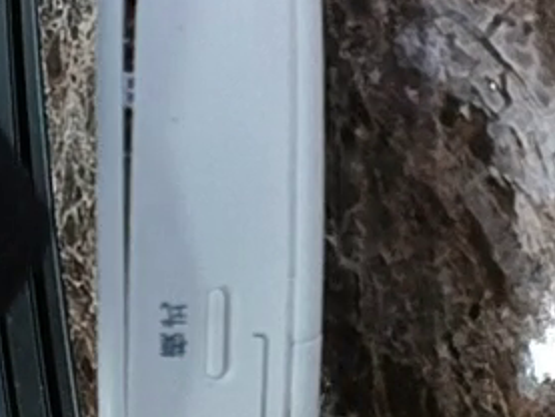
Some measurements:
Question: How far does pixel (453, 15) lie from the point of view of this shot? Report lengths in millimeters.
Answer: 94

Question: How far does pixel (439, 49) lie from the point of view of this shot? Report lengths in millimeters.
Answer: 96

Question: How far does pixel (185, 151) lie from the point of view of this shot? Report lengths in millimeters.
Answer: 73

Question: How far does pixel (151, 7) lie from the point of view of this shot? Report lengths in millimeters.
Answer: 73

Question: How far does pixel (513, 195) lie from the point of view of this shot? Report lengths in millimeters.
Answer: 89

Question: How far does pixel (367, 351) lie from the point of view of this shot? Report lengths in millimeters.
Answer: 107

